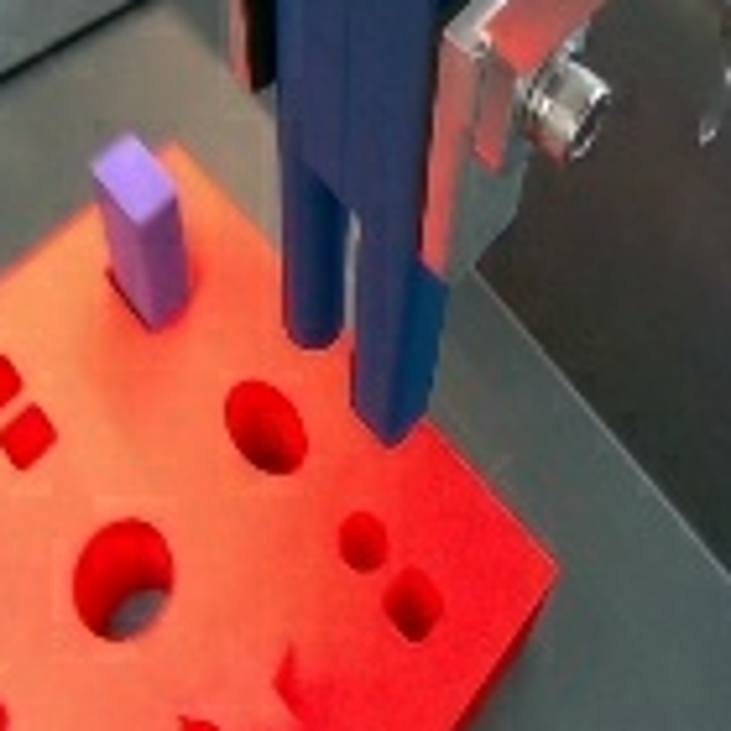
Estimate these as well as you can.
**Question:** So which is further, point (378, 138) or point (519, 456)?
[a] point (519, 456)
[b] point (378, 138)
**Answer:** a

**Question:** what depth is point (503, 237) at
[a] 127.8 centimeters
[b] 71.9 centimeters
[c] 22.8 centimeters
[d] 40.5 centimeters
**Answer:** d

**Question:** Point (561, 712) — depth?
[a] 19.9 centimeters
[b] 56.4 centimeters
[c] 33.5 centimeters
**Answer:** c

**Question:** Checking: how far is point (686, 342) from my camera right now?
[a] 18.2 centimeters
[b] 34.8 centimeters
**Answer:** b

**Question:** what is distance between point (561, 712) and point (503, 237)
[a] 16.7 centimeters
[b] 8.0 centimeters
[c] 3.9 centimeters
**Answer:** a

